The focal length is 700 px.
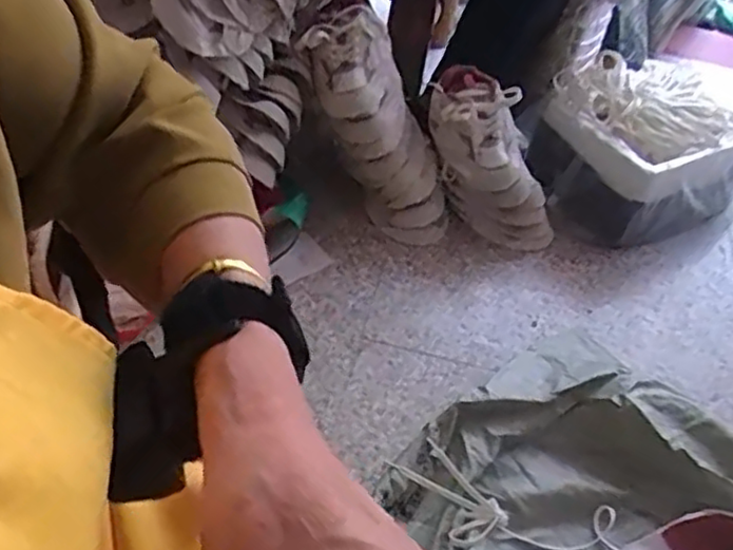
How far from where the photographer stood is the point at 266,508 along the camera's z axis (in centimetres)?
19.7

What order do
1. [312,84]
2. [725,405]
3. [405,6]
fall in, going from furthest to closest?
[405,6] > [312,84] > [725,405]

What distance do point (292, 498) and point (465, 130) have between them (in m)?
0.791

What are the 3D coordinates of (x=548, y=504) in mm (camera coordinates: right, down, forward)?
(192, 240, 721)

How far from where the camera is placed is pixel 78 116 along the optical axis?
0.296 meters

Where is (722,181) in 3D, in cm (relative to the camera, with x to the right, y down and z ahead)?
(49.9, -13.0, 97.8)

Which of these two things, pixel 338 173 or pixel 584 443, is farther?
pixel 338 173

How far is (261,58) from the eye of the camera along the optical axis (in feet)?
2.893

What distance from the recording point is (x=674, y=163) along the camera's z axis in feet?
2.936

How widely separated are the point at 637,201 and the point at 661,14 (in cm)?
41.8

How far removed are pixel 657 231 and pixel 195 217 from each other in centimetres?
81.8

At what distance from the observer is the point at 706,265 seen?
3.165ft

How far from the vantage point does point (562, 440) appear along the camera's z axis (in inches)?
29.93

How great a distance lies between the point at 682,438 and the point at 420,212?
0.439 metres

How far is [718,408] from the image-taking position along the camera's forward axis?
0.840 meters

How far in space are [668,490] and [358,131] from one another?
572 millimetres

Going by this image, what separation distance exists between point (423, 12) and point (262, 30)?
13.39 inches

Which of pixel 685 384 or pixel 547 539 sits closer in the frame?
pixel 547 539

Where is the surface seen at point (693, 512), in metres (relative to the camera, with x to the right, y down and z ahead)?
(0.333, 0.242, 0.698)

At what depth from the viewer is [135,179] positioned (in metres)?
0.290

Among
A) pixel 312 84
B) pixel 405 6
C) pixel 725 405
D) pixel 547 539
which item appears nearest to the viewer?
pixel 547 539

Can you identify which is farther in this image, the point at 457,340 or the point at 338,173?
the point at 338,173

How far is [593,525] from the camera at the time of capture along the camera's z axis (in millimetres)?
721
